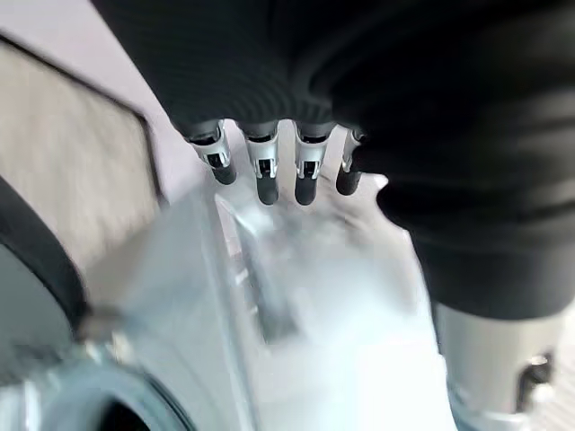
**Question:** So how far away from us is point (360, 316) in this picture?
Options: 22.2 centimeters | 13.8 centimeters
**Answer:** 22.2 centimeters

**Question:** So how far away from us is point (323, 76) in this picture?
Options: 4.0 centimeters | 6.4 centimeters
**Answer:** 6.4 centimeters

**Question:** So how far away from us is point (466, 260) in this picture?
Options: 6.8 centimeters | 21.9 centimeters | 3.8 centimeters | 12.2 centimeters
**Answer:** 6.8 centimeters

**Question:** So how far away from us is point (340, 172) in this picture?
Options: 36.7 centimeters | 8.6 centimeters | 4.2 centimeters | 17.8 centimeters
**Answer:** 17.8 centimeters

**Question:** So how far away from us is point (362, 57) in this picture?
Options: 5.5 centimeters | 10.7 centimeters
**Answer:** 5.5 centimeters

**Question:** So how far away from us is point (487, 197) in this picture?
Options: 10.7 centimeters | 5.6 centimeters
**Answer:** 5.6 centimeters

